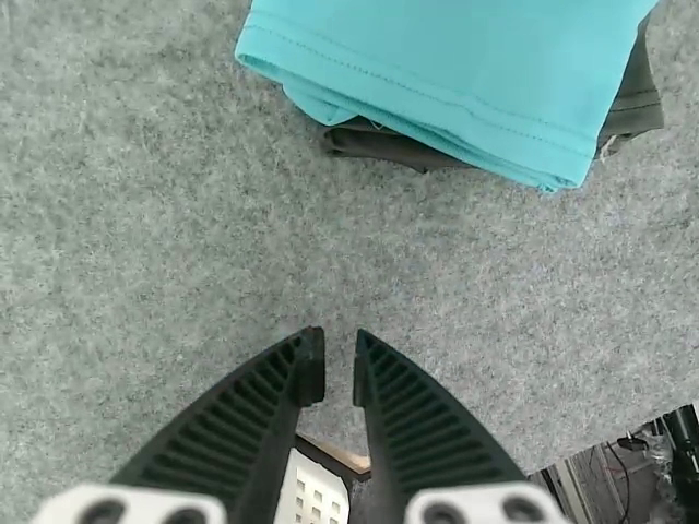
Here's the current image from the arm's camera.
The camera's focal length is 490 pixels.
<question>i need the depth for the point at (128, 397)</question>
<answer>Its depth is about 244 mm.</answer>
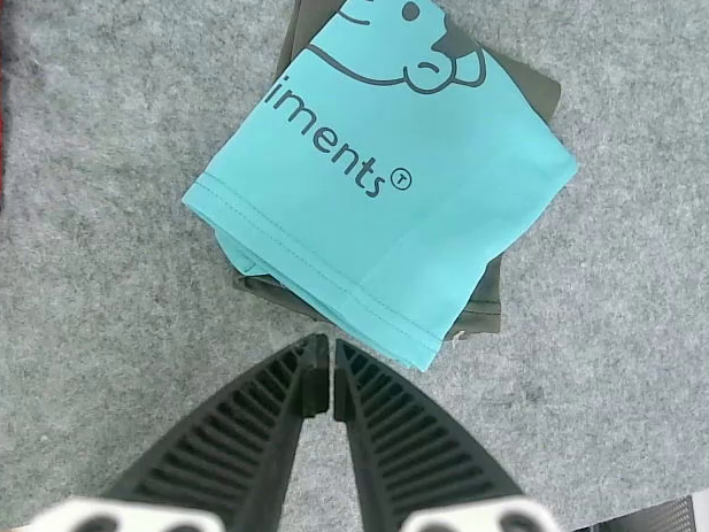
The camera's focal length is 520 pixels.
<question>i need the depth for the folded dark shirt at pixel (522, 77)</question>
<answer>Its depth is about 297 mm.</answer>
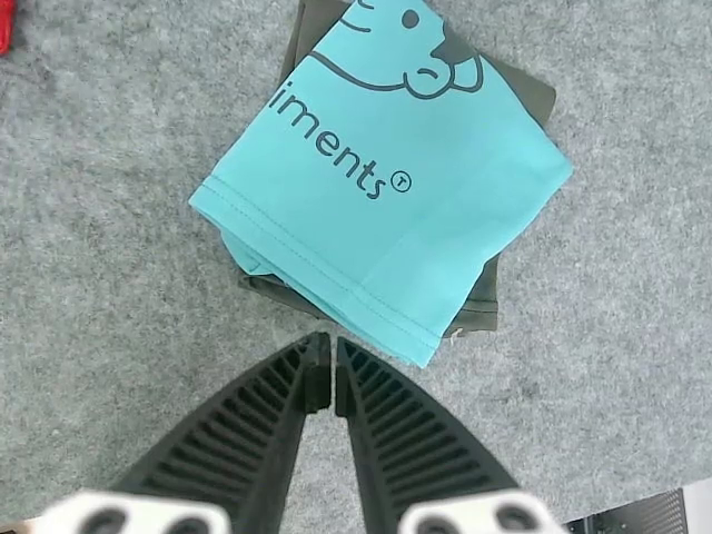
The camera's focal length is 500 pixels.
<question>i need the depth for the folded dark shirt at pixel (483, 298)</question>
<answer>Its depth is about 300 mm.</answer>
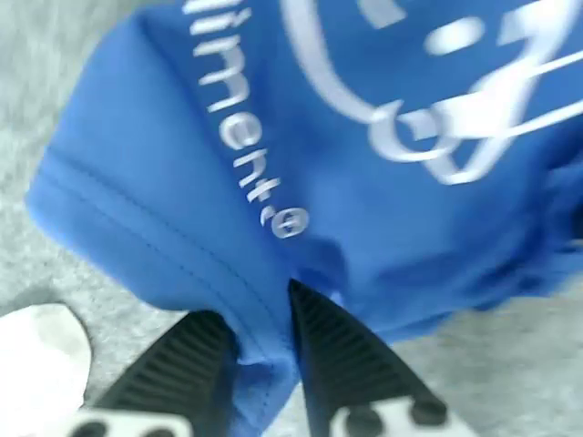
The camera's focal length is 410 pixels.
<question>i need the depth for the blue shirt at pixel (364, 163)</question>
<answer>Its depth is about 151 mm.</answer>
